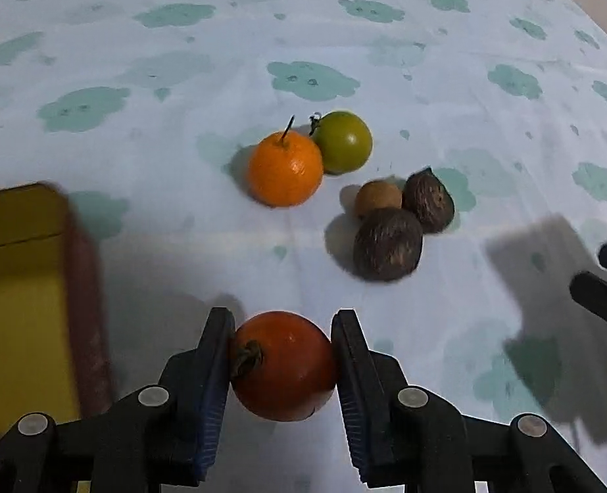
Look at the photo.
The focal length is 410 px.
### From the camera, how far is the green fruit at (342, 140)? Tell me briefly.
Close to 21.4 centimetres.

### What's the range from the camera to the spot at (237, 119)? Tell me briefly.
It's about 24.7 centimetres away.

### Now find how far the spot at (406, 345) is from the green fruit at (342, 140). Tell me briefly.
Estimated: 11.3 centimetres.

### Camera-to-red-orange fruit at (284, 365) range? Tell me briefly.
I'd say 10.1 centimetres.

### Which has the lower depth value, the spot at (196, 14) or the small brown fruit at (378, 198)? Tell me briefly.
The closer one is the small brown fruit at (378, 198).

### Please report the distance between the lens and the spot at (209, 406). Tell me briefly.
It's about 8.0 centimetres away.

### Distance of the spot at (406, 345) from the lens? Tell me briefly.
Maybe 19.5 centimetres.

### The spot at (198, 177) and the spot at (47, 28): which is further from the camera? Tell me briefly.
The spot at (47, 28) is further away.

